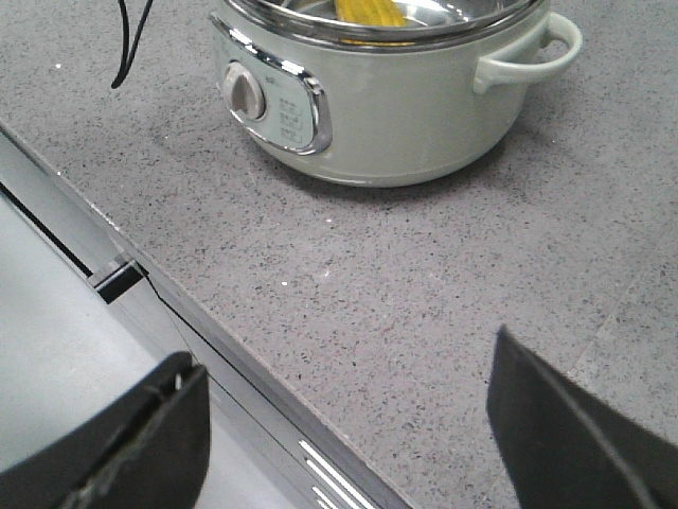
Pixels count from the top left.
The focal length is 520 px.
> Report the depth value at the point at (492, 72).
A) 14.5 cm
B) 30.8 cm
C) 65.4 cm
B)
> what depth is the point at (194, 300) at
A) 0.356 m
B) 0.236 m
A)
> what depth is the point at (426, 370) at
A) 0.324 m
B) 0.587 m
A)
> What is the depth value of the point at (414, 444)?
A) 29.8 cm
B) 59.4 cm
A)
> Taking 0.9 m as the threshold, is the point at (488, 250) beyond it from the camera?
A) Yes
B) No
B)
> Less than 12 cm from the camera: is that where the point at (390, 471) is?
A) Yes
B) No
B)
